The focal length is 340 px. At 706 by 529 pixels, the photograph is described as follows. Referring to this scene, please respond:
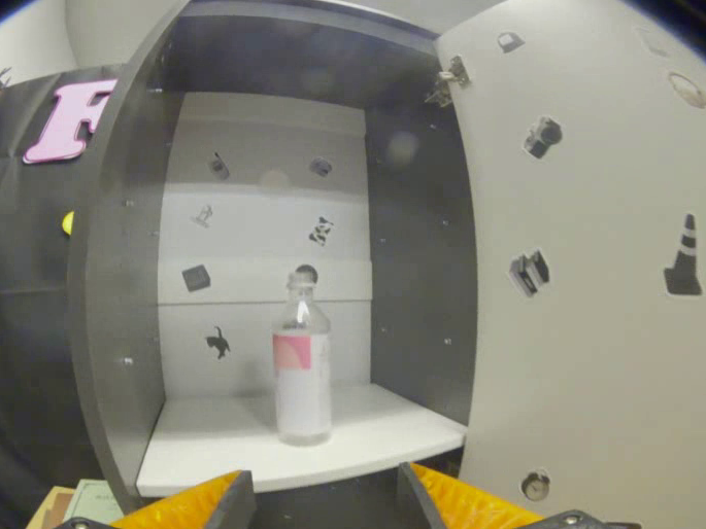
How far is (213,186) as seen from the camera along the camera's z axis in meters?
0.512

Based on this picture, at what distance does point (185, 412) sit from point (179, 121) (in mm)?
564

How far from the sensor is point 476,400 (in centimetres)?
32.2

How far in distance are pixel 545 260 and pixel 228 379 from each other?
48.3 centimetres

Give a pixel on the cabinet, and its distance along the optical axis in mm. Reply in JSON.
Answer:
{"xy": [113, 274], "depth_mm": 236}

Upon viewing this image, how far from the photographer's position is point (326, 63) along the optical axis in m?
0.462

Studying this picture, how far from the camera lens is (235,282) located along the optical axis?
502 millimetres

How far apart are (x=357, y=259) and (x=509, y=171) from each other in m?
0.344

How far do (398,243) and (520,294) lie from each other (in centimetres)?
25.4

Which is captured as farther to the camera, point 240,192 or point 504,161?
point 240,192

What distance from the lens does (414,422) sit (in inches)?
14.54

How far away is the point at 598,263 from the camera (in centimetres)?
21.4

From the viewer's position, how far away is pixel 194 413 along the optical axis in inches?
14.48

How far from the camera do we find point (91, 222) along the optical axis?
177mm

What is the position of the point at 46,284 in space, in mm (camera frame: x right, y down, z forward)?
(-657, 16, 483)

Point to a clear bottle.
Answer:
(301, 361)

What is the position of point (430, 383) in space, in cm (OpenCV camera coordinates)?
(10.9, 18.1, 41.4)

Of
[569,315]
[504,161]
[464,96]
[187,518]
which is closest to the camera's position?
[187,518]

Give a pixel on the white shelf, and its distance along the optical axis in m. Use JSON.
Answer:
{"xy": [214, 444], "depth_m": 0.285}

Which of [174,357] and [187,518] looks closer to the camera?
[187,518]
